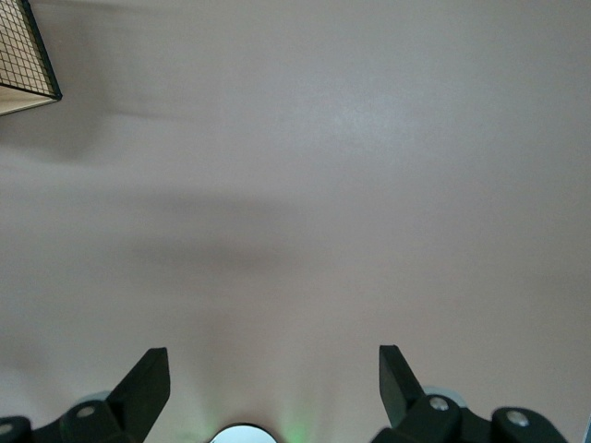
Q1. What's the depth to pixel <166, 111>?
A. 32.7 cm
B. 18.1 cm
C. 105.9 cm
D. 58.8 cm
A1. D.

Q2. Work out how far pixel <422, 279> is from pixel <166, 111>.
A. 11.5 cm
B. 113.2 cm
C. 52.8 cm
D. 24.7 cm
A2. C.

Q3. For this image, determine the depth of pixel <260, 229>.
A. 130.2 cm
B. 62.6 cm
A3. B.

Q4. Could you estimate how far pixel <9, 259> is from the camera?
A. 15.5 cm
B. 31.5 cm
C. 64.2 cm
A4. C.

